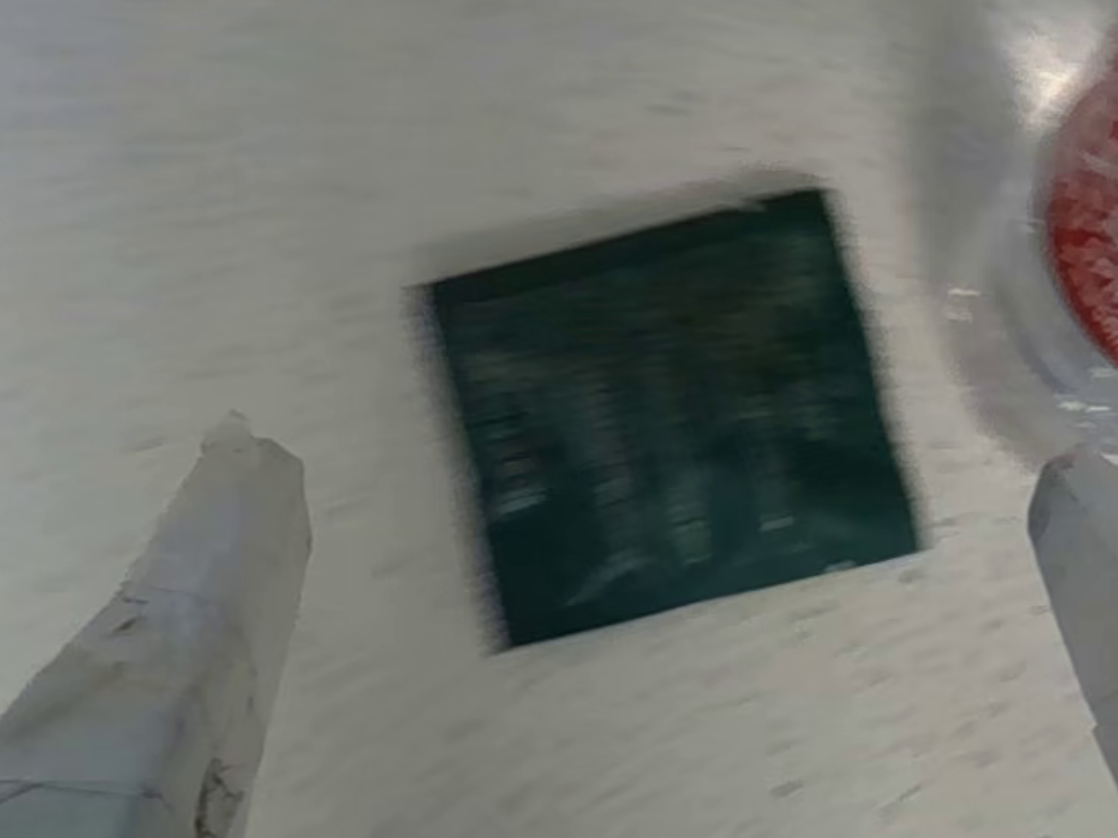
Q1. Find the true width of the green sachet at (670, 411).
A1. About 8.2 cm across.

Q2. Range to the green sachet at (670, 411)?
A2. Somewhere near 20.5 cm.

